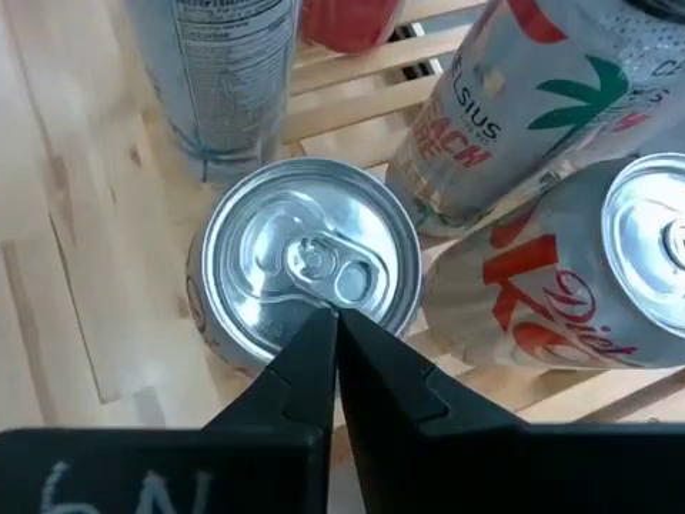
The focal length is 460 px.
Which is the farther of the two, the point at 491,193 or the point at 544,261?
the point at 491,193

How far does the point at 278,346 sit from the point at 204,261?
29mm

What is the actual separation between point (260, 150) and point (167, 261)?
0.219 metres

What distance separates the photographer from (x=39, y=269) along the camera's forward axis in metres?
0.361

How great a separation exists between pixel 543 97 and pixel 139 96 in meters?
0.383

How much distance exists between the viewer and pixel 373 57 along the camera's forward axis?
10.66 inches

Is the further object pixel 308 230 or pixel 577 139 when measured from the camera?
pixel 577 139

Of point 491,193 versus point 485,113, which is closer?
point 485,113

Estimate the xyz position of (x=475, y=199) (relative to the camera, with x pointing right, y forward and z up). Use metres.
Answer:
(0.055, 0.198, 0.024)

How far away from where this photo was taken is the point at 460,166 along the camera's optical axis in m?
0.181

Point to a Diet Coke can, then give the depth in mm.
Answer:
[645, 264], 128 mm

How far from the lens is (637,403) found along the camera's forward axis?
25.5 cm

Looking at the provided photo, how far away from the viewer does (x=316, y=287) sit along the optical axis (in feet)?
0.405

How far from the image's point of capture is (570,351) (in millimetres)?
149

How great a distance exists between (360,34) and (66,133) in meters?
0.294

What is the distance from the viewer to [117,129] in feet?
1.314

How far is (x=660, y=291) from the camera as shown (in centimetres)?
12.7

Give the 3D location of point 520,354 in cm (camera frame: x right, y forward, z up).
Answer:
(6.4, 17.6, -3.6)
